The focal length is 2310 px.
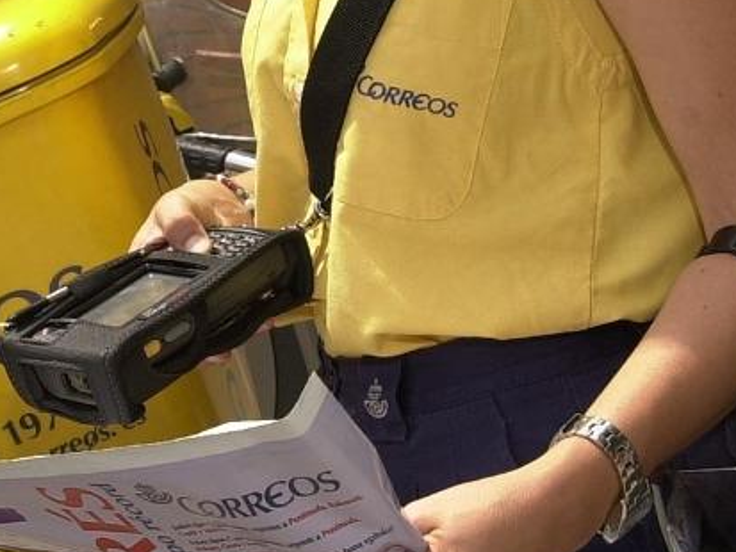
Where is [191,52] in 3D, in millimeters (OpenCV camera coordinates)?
(-242, -307, 3157)

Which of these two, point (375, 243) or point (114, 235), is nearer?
point (375, 243)

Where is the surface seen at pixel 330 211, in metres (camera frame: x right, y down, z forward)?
(-0.03, -0.05, 1.70)

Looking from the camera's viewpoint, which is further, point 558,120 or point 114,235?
point 114,235

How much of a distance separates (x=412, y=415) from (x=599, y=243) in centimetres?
20

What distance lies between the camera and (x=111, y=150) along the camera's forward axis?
7.16 feet

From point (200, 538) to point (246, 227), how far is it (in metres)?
0.42

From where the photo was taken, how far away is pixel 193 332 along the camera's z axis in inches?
65.9

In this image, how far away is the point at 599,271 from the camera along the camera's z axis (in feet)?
5.37

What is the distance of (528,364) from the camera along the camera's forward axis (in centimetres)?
166

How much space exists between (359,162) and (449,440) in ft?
0.70

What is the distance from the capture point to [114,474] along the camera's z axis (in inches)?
54.3

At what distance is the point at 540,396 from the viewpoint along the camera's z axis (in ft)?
5.46

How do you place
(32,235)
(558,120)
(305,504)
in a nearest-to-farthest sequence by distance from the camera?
(305,504), (558,120), (32,235)

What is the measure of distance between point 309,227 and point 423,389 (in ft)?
0.57

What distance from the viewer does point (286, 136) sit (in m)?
1.79

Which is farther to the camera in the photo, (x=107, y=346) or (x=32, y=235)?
(x=32, y=235)

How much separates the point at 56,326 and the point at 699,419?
467 millimetres

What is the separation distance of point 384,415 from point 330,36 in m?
0.29

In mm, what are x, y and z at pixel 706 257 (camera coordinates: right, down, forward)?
(225, -13, 1564)

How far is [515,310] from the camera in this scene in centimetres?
164

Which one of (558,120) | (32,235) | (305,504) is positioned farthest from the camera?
(32,235)

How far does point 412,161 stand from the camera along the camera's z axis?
1629 mm
